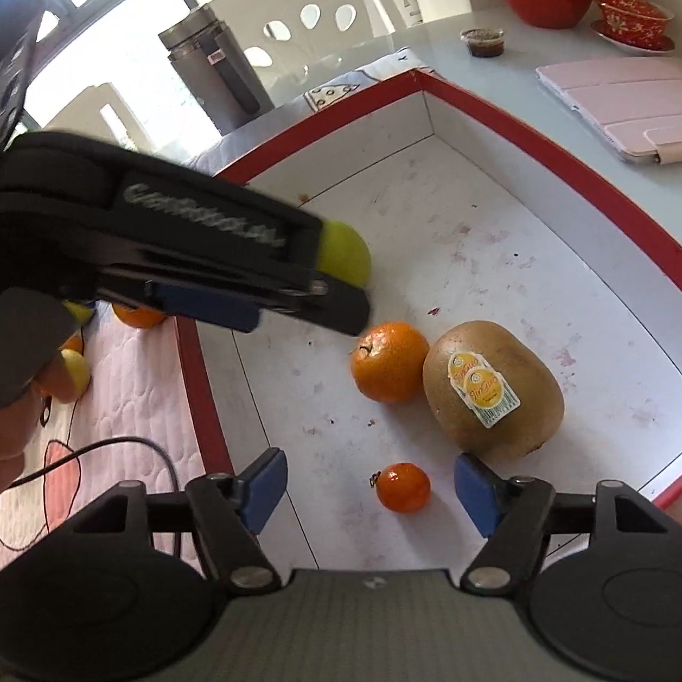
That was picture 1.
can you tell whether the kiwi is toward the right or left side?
right

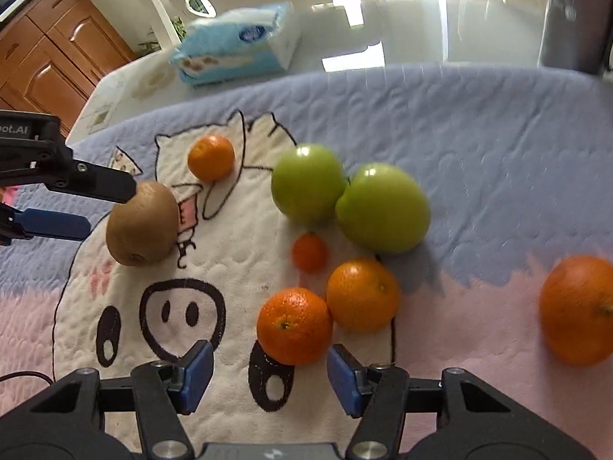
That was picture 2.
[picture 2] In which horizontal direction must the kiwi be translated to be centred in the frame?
right

